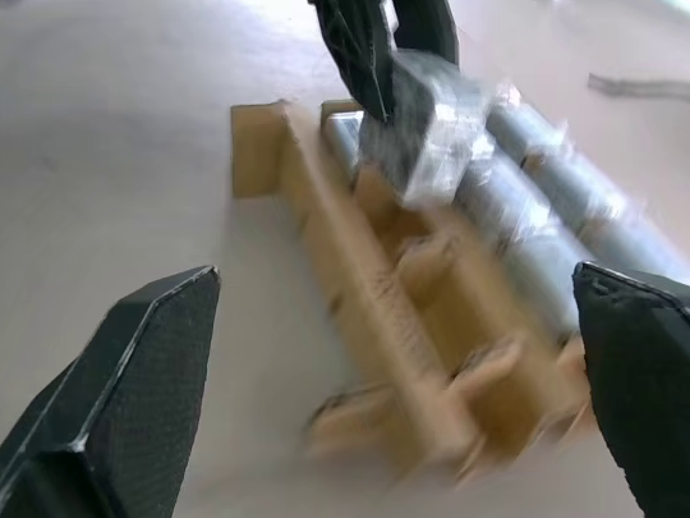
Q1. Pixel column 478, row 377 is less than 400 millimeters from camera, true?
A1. yes

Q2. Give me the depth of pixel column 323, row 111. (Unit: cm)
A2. roughly 23.3 centimeters

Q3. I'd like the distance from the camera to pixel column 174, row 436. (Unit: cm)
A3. roughly 7.7 centimeters

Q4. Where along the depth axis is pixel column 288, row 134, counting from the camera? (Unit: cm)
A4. roughly 23.7 centimeters

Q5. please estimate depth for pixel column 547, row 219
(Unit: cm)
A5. roughly 20.7 centimeters

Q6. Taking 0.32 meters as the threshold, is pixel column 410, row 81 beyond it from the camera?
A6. no

